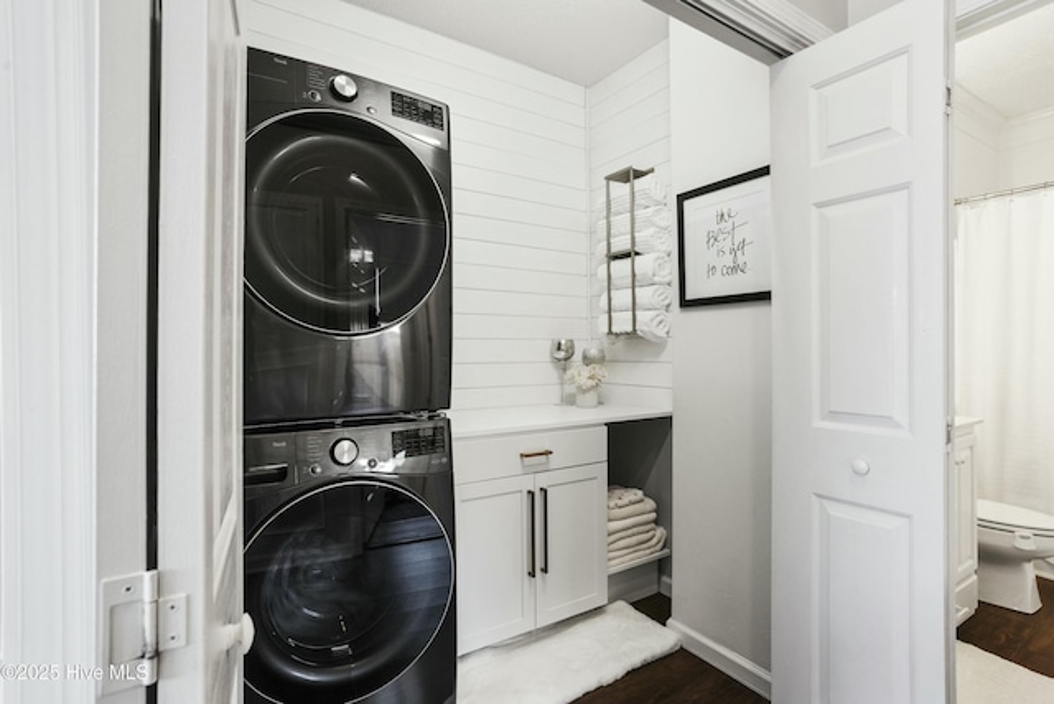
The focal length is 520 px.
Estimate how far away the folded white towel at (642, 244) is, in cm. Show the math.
Edges: (596, 245), (673, 241)
True size ≈ 35.7 cm
Size in pixels = √((673 − 596)² + (245 − 241)²) = 77 px
Distance = focal length × true size / size in pixels = 520 × 35.7 / 77 = 241.1 cm
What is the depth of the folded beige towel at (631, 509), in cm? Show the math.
Edges: (607, 518), (655, 502)
True size ≈ 23.6 cm
Size in pixels = √((655 − 607)² + (518 − 502)²) = 51 px
Distance = focal length × true size / size in pixels = 520 × 23.6 / 51 = 240.6 cm
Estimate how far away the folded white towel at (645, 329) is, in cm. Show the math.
Edges: (597, 326), (669, 326)
True size ≈ 33.3 cm
Size in pixels = 669 − 597 = 72 px
Distance = focal length × true size / size in pixels = 520 × 33.3 / 72 = 240.5 cm
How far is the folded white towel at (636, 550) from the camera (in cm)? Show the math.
Edges: (607, 560), (666, 535)
True size ≈ 29.9 cm
Size in pixels = √((666 − 607)² + (560 − 535)²) = 64 px
Distance = focal length × true size / size in pixels = 520 × 29.9 / 64 = 242.9 cm
